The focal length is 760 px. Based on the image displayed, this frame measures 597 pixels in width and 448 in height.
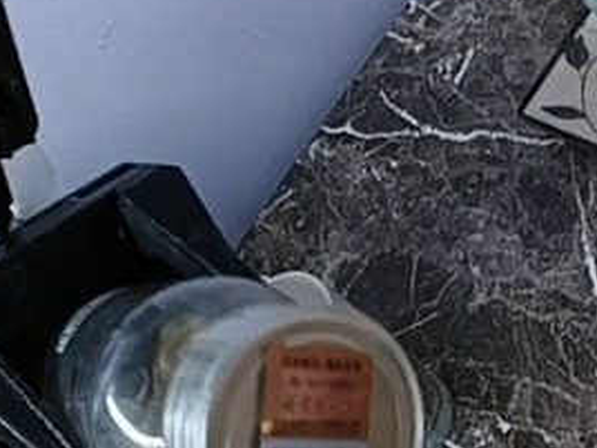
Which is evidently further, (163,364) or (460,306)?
(460,306)

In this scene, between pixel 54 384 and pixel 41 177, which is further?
pixel 41 177

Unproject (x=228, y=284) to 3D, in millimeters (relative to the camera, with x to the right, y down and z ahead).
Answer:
(-13, 11, 144)

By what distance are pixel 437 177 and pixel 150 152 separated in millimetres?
274

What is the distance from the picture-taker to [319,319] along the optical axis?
111 millimetres

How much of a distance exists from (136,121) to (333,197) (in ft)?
0.644

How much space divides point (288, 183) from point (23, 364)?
55.0 centimetres

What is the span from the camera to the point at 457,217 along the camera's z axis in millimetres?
567

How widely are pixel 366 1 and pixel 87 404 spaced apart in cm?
71.8

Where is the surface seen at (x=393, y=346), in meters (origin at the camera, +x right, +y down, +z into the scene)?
(0.015, 0.019, 0.116)

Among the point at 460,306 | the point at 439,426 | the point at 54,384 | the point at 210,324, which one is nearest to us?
the point at 210,324

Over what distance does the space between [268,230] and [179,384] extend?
1.992ft

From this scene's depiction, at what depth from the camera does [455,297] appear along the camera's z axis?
0.530 meters

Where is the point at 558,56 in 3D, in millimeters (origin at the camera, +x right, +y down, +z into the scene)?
(196, -131, 553)

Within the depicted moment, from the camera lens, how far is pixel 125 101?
68.9 centimetres

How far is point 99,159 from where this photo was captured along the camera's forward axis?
68.6cm

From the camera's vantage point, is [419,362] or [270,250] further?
[270,250]

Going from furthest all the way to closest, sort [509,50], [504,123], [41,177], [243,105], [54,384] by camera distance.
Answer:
[243,105] → [509,50] → [504,123] → [41,177] → [54,384]

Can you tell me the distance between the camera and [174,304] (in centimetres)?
13.8

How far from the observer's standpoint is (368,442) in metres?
0.111

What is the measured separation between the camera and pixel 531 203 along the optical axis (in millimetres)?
525

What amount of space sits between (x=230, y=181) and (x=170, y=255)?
57.1 centimetres

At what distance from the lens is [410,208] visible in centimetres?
60.7
